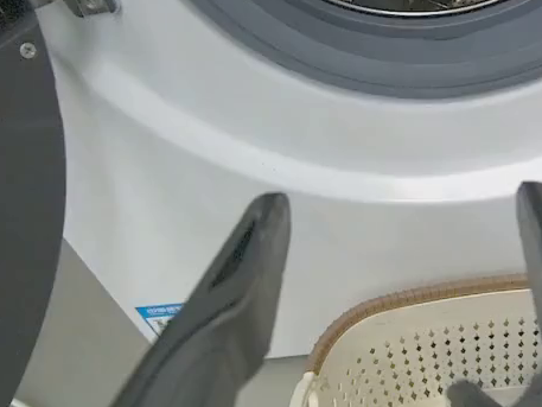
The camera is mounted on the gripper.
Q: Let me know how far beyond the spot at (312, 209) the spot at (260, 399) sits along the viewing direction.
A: ~166 mm.
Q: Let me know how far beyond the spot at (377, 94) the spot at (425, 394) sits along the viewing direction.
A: ~161 mm.
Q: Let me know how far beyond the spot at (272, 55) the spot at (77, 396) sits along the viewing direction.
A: ~319 mm.
